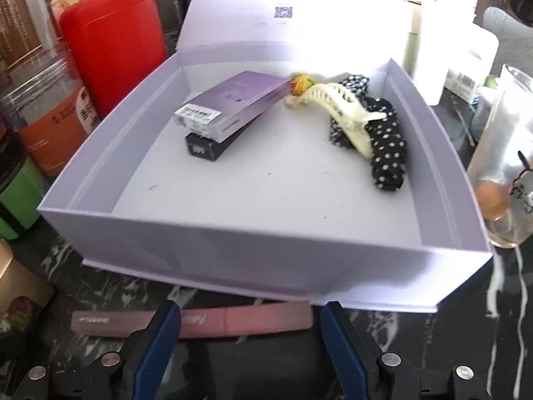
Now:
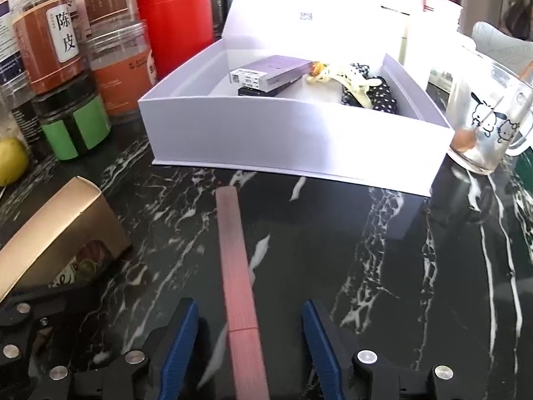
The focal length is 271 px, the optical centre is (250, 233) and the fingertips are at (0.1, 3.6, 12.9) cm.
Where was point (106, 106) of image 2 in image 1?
[40, 168]
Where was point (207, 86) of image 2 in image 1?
[149, 135]
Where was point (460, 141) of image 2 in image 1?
[487, 202]
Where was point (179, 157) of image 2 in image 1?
[107, 262]
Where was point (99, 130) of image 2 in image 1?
[33, 206]
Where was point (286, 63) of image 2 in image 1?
[252, 89]
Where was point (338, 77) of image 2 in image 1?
[326, 105]
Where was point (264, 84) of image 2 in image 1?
[216, 131]
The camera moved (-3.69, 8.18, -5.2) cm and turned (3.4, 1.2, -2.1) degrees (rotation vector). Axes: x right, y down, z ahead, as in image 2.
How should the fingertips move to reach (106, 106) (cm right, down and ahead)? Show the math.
Same point in image 1: (40, 168)
Lens distortion: too large to triangulate
Depth by eye ≈ 23.9 cm
Right of the camera ≈ -15.6 cm
Down from the camera ≈ -13.7 cm
Offset = (right, down, depth) - fingertips = (-15.6, -13.7, 23.9) - (0.1, 3.6, 12.9) = (-15.7, -17.3, 11.0) cm
Would closing now pinch that exact spot? no
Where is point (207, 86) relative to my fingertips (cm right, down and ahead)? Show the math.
Same point in image 1: (149, 135)
Lens distortion: too large to triangulate
Depth by eye ≈ 27.1 cm
Right of the camera ≈ -4.9 cm
Down from the camera ≈ -16.5 cm
Offset = (right, down, depth) - fingertips = (-4.9, -16.5, 27.1) - (0.1, 3.6, 12.9) = (-5.0, -20.1, 14.2) cm
Would closing now pinch that exact spot? no
